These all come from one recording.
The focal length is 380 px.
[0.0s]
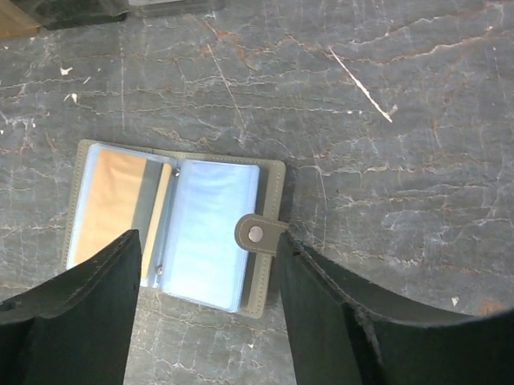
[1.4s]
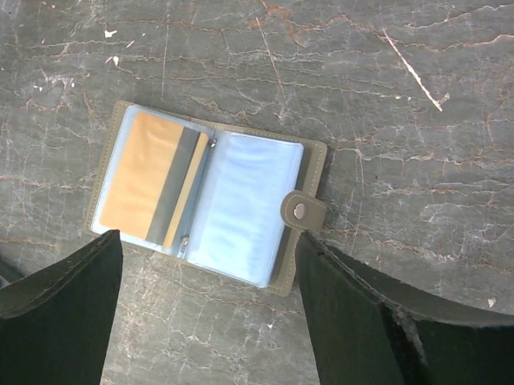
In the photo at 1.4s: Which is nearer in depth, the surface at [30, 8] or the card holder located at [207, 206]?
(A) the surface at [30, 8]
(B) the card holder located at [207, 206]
B
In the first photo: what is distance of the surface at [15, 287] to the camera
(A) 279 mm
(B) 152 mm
A
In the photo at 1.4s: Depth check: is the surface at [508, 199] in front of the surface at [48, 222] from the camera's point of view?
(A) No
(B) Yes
B
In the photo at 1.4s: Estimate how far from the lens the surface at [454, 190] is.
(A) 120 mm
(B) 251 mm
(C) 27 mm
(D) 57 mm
B
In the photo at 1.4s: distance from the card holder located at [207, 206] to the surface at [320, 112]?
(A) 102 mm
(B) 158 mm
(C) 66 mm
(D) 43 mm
A
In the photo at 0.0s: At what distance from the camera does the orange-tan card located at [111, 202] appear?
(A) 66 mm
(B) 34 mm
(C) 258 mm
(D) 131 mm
C
